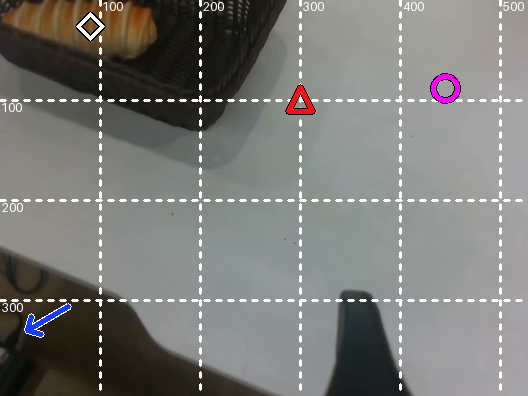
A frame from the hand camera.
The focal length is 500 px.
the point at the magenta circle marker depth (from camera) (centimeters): 55
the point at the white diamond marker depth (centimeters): 48
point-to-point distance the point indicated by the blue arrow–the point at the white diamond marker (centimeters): 103
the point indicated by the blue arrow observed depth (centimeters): 128
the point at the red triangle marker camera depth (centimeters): 54
